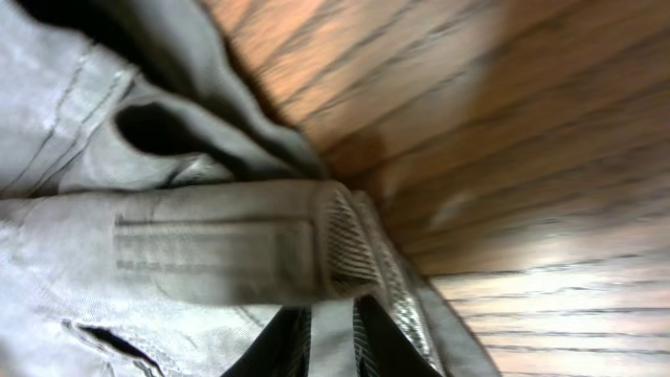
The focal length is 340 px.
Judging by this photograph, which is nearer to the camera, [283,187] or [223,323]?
[283,187]

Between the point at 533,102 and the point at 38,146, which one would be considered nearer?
the point at 533,102

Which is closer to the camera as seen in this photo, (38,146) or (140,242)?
(140,242)

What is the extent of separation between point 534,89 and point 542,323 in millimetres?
59

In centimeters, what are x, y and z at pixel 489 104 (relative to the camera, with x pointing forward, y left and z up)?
(6.7, -3.1, 1.6)

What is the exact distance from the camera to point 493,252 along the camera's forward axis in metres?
0.081

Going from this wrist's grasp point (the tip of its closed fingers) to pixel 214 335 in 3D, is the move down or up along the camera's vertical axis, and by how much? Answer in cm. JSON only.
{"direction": "down", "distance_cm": 2.0}

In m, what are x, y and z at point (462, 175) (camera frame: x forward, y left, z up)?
(0.075, -0.029, 0.003)

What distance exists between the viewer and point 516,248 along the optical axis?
0.078 metres

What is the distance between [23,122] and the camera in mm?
119

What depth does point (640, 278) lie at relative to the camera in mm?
71

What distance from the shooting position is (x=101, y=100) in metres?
0.102

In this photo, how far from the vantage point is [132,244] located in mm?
97

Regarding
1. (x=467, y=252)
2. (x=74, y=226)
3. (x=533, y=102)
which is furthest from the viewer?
(x=74, y=226)

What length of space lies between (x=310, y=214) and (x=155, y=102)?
5.4 centimetres

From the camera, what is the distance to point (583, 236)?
0.071m

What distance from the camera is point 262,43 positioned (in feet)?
0.260

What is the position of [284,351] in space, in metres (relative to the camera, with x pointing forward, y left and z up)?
(0.063, 0.009, -0.031)

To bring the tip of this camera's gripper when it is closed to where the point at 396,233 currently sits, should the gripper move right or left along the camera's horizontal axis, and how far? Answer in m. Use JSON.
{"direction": "right", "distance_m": 0.017}

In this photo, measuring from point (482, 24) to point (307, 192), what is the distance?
51 millimetres

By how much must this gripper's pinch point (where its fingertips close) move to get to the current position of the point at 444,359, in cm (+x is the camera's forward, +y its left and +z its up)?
(0.9, -3.5, -1.8)

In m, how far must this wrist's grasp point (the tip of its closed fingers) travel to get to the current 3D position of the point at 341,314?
0.004

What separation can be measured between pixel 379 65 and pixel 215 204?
5.5 cm

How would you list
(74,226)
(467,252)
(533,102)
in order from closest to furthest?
(533,102), (467,252), (74,226)

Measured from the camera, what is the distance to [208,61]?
8.6 cm

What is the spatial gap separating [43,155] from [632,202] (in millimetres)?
177

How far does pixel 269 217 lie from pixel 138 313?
0.233ft
